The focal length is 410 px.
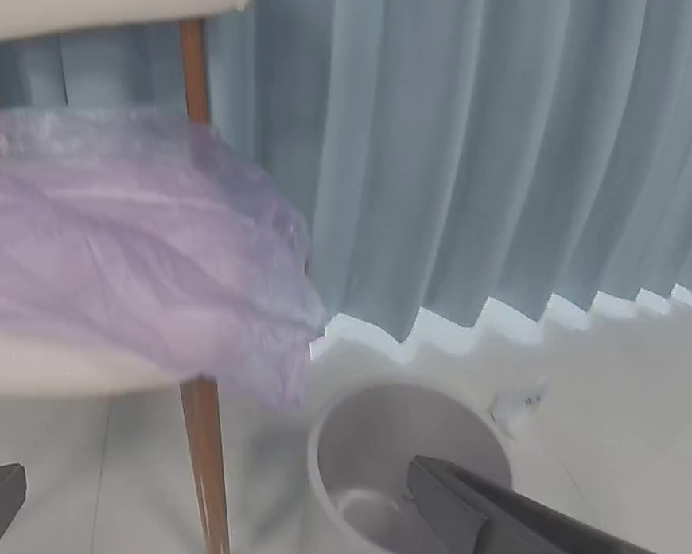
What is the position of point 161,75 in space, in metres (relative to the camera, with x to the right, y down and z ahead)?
(-0.259, -0.307, 0.532)

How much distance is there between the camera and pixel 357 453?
1.864 ft

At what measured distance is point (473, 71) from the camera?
1.936 feet

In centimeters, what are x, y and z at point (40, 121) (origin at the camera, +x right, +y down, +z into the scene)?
(-30.0, -16.3, 32.2)

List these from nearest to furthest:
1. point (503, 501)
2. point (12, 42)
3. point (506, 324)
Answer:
1. point (503, 501)
2. point (12, 42)
3. point (506, 324)

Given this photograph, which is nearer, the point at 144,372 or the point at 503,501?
the point at 503,501

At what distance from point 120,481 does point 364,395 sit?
0.397m

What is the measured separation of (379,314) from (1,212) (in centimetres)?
75.7

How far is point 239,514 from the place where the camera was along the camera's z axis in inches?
21.54

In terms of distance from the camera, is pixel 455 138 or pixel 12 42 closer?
pixel 12 42

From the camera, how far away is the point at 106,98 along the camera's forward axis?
500 millimetres

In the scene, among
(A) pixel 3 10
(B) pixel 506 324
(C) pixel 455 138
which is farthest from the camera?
(B) pixel 506 324

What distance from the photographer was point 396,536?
1.866ft

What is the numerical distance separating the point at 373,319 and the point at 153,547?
0.601m

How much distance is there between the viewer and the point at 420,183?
71.4 cm

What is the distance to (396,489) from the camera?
1.975 ft

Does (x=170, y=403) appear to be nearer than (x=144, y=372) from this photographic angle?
No

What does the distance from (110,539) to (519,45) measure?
0.994 m

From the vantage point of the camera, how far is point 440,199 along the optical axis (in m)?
0.710

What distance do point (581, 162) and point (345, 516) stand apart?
0.783m

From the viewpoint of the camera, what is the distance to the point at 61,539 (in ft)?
1.394

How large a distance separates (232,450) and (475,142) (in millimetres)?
689

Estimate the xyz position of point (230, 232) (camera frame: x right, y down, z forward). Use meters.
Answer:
(-0.081, -0.032, 0.285)
